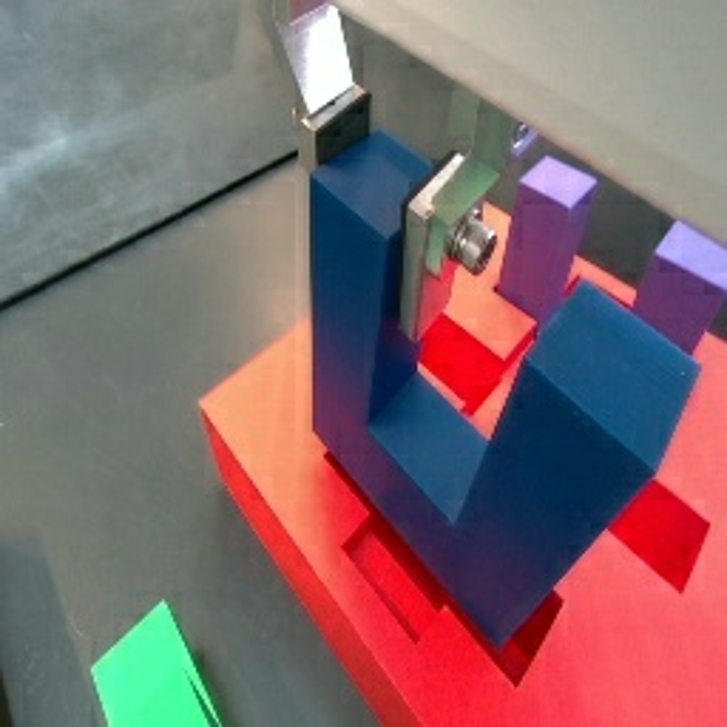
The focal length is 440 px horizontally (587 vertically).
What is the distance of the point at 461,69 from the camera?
0.077 m

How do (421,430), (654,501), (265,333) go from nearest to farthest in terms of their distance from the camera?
(421,430)
(654,501)
(265,333)

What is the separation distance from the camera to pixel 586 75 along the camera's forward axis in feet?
0.207

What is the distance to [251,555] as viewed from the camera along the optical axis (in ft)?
0.779

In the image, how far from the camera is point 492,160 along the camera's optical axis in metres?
0.108

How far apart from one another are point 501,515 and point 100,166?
1.334 ft

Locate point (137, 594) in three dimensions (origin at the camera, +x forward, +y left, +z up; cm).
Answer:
(22.6, 11.2, -9.0)

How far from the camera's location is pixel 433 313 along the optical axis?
5.56 inches

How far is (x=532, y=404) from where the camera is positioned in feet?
0.344

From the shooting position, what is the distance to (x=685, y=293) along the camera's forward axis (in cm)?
19.4

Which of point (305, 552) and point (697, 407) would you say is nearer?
point (305, 552)

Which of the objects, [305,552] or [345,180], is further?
[305,552]

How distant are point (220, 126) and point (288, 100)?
82 mm

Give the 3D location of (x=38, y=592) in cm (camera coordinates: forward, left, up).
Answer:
(22.7, 16.4, -8.9)

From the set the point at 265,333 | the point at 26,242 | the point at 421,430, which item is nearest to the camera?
the point at 421,430

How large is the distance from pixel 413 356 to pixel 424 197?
0.207ft

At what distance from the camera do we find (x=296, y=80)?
4.88 inches

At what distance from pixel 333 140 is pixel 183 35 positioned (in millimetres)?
395

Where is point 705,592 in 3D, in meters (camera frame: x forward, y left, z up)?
(0.170, -0.135, -0.066)

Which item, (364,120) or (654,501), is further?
(654,501)

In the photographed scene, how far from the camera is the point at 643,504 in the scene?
0.679 ft

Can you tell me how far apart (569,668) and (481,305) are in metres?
0.153

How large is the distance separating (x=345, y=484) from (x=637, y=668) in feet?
0.394
